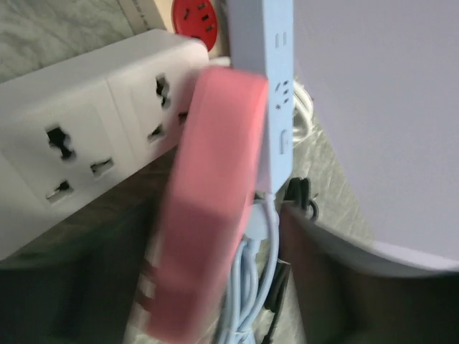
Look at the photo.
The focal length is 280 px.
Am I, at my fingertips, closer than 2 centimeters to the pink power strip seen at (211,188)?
No.
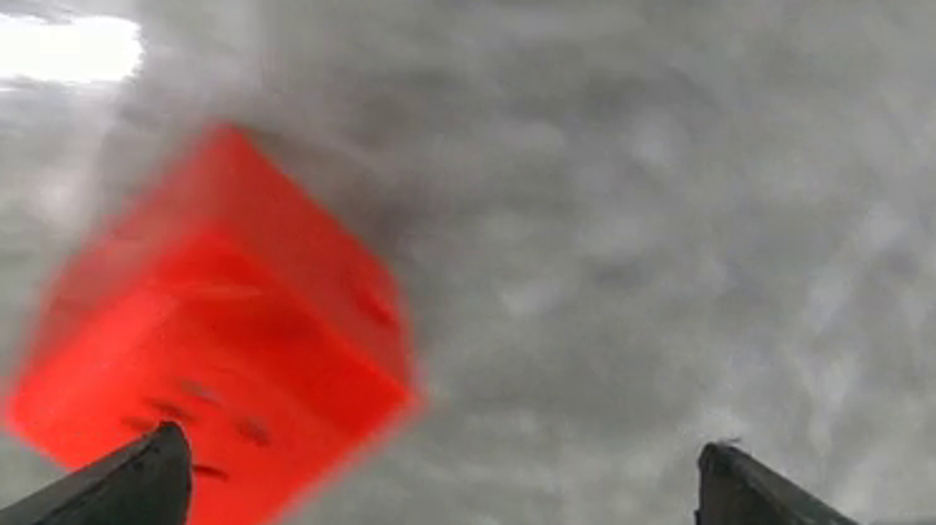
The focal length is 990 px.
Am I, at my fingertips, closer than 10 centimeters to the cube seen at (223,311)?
Yes.
